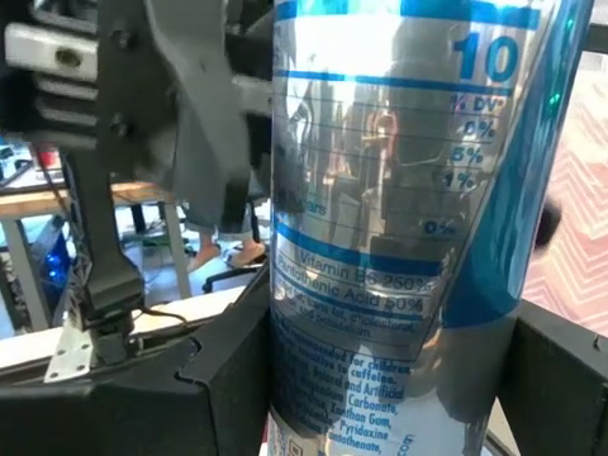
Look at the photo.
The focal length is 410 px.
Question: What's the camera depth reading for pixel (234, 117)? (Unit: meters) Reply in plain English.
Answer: From the viewpoint of this photo, pixel (234, 117) is 0.102 meters away.

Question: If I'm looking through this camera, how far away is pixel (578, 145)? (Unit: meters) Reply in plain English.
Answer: The camera depth at pixel (578, 145) is 1.533 meters.

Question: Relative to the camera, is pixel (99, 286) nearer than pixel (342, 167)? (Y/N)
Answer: N

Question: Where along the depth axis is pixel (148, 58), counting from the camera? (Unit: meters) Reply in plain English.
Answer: The depth of pixel (148, 58) is 0.129 meters.

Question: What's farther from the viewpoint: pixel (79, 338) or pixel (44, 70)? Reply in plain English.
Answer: Comparing how far pixel (79, 338) and pixel (44, 70) are from the camera, the farther is pixel (79, 338).

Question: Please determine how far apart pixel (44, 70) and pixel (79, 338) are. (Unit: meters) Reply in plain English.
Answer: A string stretched from pixel (44, 70) to pixel (79, 338) would measure 0.535 meters.

